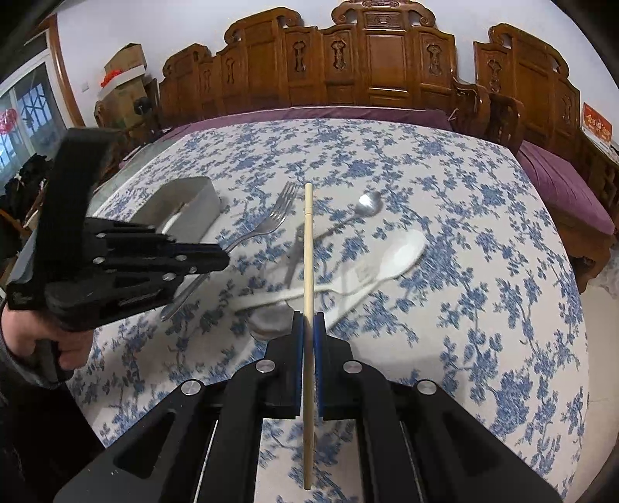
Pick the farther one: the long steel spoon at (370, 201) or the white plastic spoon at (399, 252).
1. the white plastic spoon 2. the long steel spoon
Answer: 2. the long steel spoon
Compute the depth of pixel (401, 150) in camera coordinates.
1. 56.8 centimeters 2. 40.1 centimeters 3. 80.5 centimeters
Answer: 2. 40.1 centimeters
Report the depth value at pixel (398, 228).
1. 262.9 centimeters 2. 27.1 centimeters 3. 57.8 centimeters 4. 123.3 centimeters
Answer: 2. 27.1 centimeters
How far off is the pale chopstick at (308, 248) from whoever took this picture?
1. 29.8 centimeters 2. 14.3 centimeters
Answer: 2. 14.3 centimeters
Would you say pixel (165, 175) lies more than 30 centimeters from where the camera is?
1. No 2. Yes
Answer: 2. Yes
